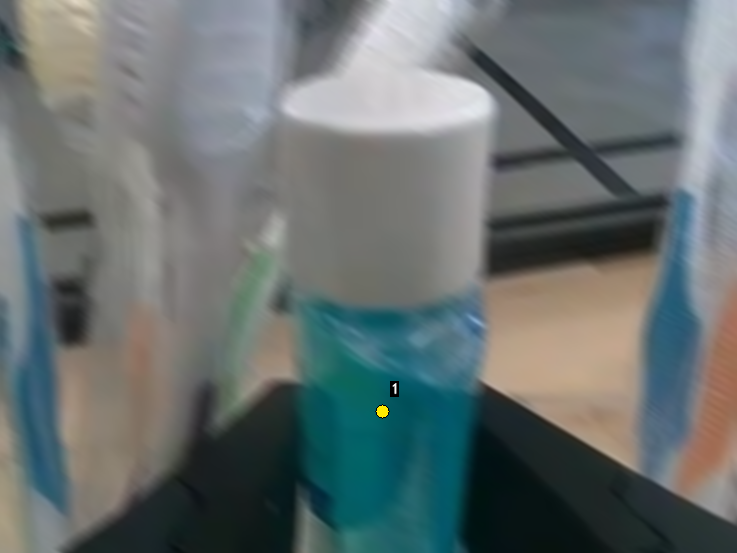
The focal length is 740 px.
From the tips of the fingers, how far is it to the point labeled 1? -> Around 32 mm.
